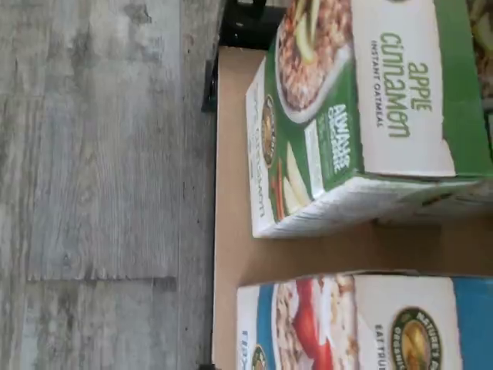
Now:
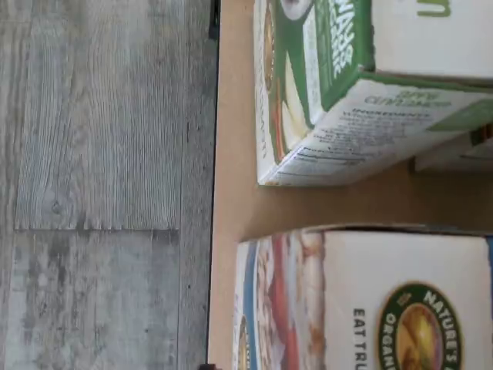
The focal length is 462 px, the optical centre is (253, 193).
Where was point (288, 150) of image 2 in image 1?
[289, 214]
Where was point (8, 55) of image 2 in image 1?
[22, 124]
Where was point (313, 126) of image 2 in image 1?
[314, 200]
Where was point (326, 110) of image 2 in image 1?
[327, 191]
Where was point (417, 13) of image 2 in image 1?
[389, 135]
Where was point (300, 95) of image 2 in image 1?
[302, 176]
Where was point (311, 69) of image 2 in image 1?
[313, 161]
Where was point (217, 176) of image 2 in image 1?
[217, 230]
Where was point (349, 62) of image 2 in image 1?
[347, 165]
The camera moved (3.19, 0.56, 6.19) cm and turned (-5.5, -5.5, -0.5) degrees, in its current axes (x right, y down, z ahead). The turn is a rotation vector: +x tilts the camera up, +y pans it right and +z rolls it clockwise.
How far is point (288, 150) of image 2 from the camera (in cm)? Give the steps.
In image 1: (289, 214)
Lens distortion: small
Corrected for the turn = (289, 214) rotated by (5.5, 5.5, 0.5) degrees = (334, 170)
Shift in x = 334 − 288 = 46 px
Pixels from centre = 334 − 253 = 81 px
Depth = (focal length × move right − pixels from centre × move ahead) ÷ shift = (462 × 3.19 − 81 × 6.19) ÷ 46 = (1473.78 − 501.39) ÷ 46 = 972.39 ÷ 46 = 21.1 cm
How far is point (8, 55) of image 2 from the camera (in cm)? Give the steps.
In image 1: (22, 124)
Lens distortion: small
Corrected for the turn = (22, 124) rotated by (5.5, 5.5, 0.5) degrees = (72, 80)
Shift in x = 72 − 8 = 64 px
Pixels from centre = 72 − 253 = -181 px
Depth = (focal length × move right − pixels from centre × move ahead) ÷ shift = (462 × 3.19 − (-181) × 6.19) ÷ 64 = (1473.78 − (-1120.39)) ÷ 64 = 2594.17 ÷ 64 = 40.5 cm
